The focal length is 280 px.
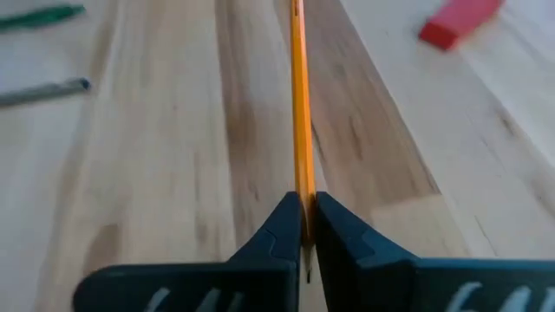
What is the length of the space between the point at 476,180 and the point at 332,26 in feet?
0.405

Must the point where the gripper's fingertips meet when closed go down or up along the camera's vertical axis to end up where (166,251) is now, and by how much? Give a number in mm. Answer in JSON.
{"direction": "down", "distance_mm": 25}

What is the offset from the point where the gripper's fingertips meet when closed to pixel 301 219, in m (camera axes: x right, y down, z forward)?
(-0.005, 0.000, -0.025)

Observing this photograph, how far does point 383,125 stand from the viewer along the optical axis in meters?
0.136

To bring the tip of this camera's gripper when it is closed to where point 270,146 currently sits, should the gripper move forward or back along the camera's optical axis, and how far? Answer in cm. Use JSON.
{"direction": "forward", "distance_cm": 3.4}

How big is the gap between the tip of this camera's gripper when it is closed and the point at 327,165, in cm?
2.9

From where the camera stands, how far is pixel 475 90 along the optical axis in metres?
0.136

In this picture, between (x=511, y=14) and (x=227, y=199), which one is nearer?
(x=227, y=199)

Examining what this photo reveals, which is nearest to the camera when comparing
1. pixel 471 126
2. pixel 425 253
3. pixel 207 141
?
pixel 425 253

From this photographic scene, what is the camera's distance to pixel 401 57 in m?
0.155

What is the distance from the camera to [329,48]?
17.0 centimetres

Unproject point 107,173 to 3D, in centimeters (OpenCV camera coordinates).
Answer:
(-9.7, 1.0, 15.5)

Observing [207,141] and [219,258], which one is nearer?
[219,258]

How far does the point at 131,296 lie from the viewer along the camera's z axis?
0.036 meters

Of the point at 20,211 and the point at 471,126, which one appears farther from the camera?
the point at 20,211

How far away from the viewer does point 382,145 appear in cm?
13.2

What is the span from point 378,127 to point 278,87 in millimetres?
61

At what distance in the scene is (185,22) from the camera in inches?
8.48

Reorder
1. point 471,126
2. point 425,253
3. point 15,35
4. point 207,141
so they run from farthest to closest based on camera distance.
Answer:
point 15,35, point 207,141, point 471,126, point 425,253

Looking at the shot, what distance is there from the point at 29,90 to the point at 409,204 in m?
0.264

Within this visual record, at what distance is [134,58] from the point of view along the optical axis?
205 millimetres

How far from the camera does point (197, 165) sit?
14.6 cm

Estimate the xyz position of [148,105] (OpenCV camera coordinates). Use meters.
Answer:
(-0.084, -0.032, 0.177)

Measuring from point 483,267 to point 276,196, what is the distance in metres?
0.098

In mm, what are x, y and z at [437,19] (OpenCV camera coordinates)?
(85, -75, 153)

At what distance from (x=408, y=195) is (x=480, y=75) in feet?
0.252

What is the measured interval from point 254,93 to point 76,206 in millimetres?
114
